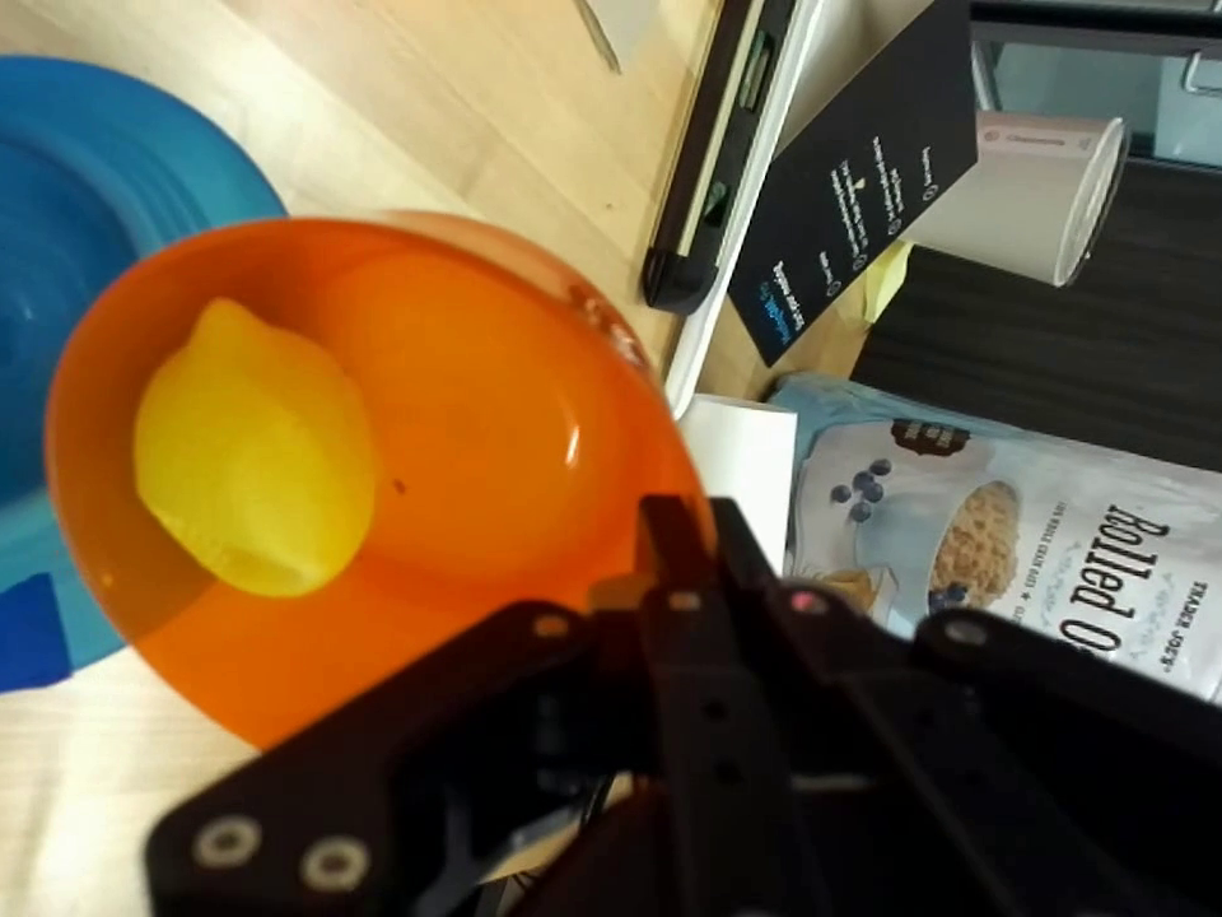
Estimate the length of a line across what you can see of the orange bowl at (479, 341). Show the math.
Physical size ~ 11.2 cm
Edges: (76, 560), (620, 319)
Apparent size = sqrt((620 - 76)**2 + (560 - 319)**2) = 595 px
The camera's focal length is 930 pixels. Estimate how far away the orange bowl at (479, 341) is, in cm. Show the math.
Distance = focal length * physical size / apparent size = 930 * 11.2 / 595 = 17.5 cm
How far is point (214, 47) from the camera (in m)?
0.225
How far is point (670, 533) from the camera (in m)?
0.152
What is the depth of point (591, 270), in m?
0.383
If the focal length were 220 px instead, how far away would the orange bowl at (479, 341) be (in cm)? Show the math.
Distance = focal length * physical size / apparent size = 220 * 11.2 / 595 = 4.1 cm
